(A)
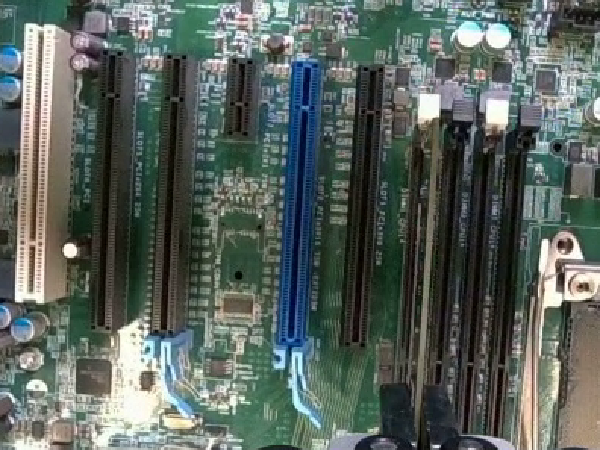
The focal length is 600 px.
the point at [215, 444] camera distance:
20.4 cm
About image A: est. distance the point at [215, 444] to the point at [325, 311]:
5.9 cm
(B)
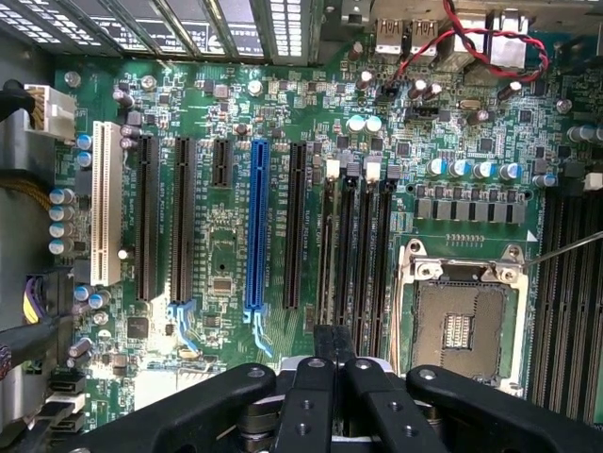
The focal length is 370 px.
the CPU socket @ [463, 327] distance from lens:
21.0 cm
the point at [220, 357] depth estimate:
21.1 cm
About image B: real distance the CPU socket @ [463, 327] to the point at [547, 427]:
13.9 cm
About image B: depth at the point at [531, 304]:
21.1 cm
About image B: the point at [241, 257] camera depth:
20.8 cm
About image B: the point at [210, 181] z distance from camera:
20.5 cm
